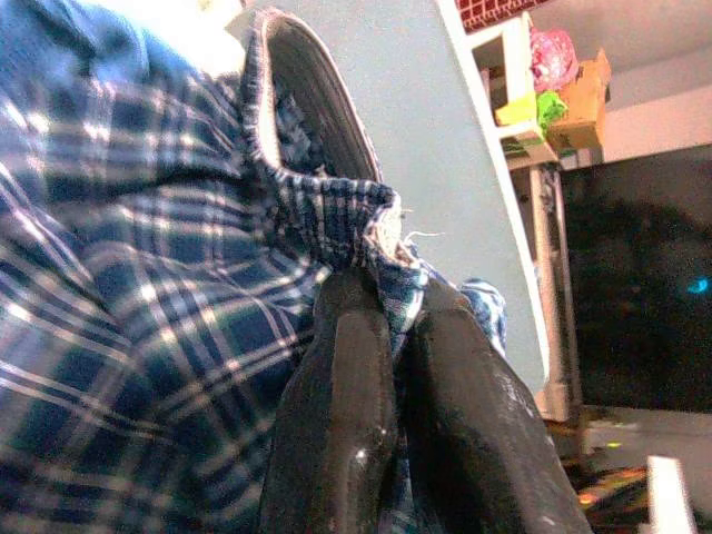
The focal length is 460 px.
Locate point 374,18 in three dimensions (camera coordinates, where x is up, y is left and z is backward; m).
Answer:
(0.134, -0.008, -0.244)

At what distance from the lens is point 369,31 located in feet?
0.814

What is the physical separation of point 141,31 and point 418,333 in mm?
122

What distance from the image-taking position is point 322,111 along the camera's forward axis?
6.12 inches

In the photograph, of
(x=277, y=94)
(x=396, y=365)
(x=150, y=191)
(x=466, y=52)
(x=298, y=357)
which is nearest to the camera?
(x=396, y=365)

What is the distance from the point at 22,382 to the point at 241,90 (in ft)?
0.308

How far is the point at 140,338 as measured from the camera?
88mm

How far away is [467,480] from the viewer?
2.17 inches

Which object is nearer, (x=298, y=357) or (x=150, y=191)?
(x=298, y=357)

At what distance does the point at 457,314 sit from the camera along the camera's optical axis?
0.231 ft

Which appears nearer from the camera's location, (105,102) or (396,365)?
(396,365)

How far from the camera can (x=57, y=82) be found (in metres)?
0.118

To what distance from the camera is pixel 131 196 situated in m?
0.117

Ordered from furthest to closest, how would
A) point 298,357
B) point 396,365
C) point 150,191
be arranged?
point 150,191, point 298,357, point 396,365

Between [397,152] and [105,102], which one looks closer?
[105,102]

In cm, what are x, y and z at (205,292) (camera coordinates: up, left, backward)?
(-0.5, 3.4, -10.0)

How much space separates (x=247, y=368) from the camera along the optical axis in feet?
0.295

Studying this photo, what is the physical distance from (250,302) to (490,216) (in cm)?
22.4

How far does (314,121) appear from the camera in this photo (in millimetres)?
157

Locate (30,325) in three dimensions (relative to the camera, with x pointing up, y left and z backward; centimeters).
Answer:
(-1.1, 6.4, -8.8)

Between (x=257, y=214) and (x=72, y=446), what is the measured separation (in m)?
0.071

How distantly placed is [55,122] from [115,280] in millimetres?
51

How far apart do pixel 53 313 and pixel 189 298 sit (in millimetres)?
26
